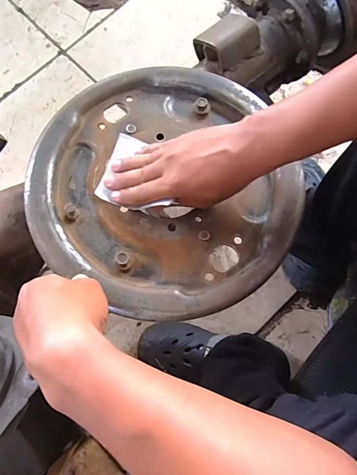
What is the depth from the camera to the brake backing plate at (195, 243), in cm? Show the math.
Edge pixels: (24, 193), (305, 193)
Actual size across the view ≈ 31.2 cm
Size in pixels = 305 − 24 = 281 px
Focal length ≈ 340 px
Distance from the camera = focal length × actual size ÷ size in pixels = 340 × 31.2 ÷ 281 = 37.8 cm
